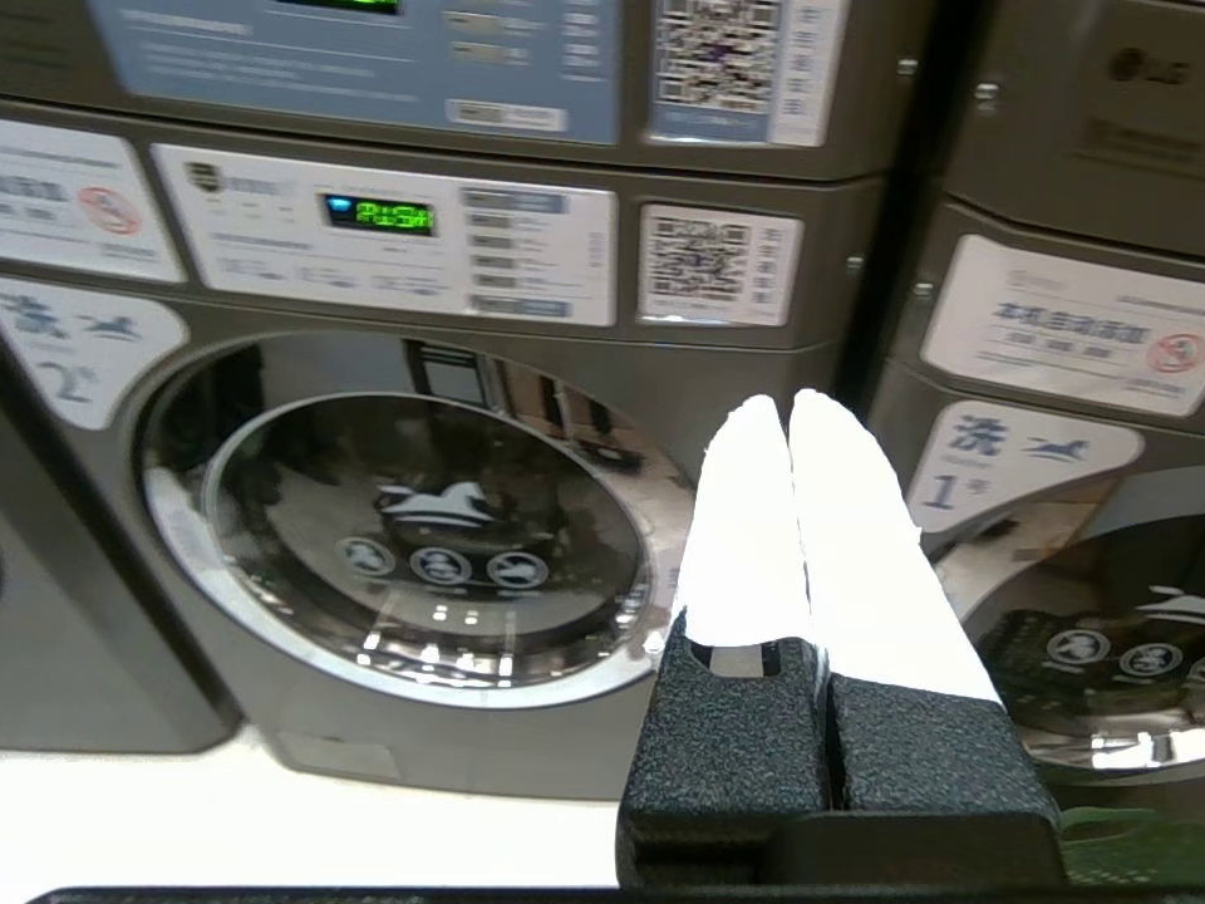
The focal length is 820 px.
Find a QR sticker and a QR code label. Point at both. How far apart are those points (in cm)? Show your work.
QR sticker: at (712, 67), depth ≈ 45.6 cm
QR code label: at (718, 255), depth ≈ 54.5 cm
Offset in the image plane ≈ 8.4 cm
Depth offset = 54.5 − 45.6 = 8.9 cm
Distance = √(offset in the image plane² + depth offset²) = √(8.4² + 8.9²) = 12.2 cm
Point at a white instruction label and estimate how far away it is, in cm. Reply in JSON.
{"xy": [1102, 334], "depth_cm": 54.1}
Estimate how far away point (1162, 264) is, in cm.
50.0
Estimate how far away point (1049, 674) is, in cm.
84.6
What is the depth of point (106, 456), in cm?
70.6
